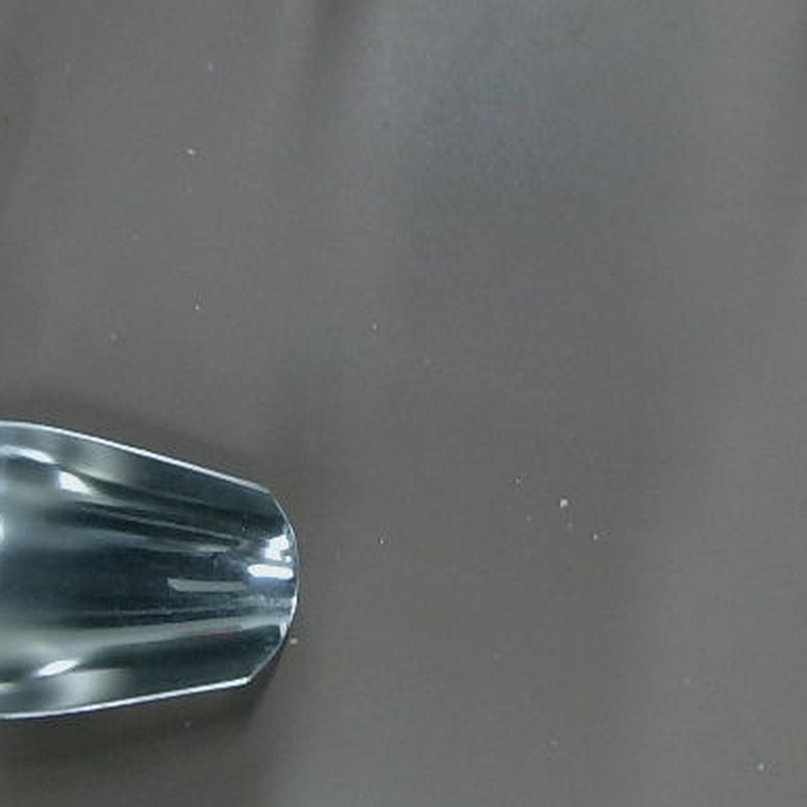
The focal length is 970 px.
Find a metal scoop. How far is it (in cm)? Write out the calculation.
Pixel: (26, 569)
Edges: (19, 423), (19, 716)
Size in the image = 716 - 423 = 293 px
True size: about 10.1 cm
Depth = focal length * true size / size in the image = 970 * 10.1 / 293 = 33.4 cm
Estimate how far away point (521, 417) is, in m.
0.375
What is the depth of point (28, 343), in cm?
37.2
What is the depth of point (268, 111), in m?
0.390
